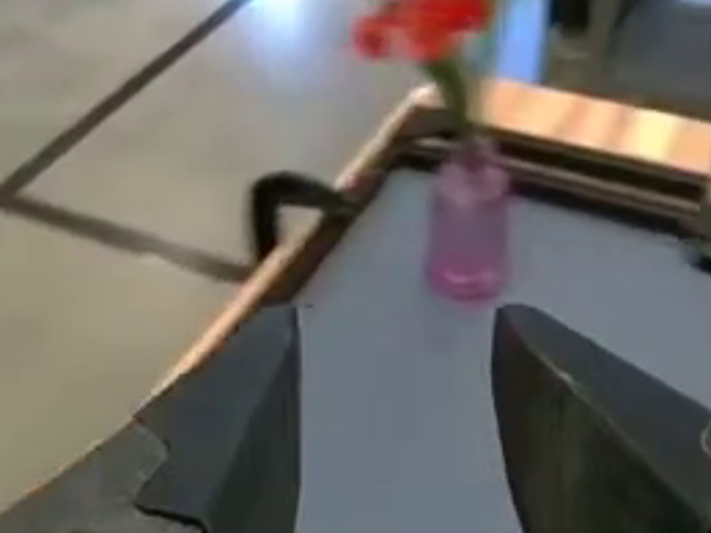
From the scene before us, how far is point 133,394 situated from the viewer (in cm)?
182.1

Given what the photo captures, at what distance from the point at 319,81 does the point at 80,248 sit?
97.9 centimetres

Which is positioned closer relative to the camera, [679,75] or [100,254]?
[100,254]

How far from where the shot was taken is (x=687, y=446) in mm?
72

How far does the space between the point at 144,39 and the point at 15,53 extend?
450 mm

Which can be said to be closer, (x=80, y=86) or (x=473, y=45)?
(x=473, y=45)

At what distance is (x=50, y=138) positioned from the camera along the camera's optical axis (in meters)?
2.560

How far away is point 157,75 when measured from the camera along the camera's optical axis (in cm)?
283.1

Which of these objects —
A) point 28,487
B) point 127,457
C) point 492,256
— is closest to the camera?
point 127,457

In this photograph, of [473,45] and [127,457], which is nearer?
[127,457]

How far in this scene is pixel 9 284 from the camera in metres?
2.088

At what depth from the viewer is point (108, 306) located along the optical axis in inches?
79.60

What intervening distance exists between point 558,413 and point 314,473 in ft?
1.763

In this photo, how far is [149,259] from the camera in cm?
213.6

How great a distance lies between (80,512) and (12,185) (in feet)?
8.279

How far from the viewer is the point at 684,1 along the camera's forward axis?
2952 mm

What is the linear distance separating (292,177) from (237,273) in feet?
4.369

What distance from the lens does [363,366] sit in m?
0.677

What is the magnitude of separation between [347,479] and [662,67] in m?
2.343

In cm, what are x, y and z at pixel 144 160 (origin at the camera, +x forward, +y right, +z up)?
(245.7, -59.5, 29.7)

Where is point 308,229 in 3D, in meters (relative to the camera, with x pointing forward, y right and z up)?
(0.775, -0.042, 0.033)

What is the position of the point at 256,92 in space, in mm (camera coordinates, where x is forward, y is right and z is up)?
(2732, -311, 544)

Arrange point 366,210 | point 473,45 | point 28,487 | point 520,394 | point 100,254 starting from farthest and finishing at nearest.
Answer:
point 100,254
point 28,487
point 366,210
point 473,45
point 520,394
